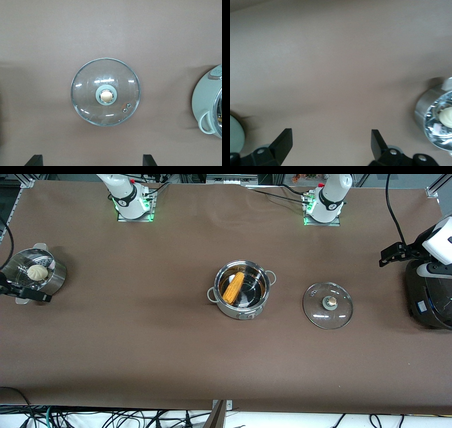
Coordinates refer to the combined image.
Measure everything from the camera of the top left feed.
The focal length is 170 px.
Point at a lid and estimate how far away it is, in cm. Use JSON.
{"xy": [106, 93], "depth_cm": 52.9}
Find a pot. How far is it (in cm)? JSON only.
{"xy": [207, 97], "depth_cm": 49.0}
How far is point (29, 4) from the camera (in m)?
0.533
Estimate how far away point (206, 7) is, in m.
0.539
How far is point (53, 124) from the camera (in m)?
0.607
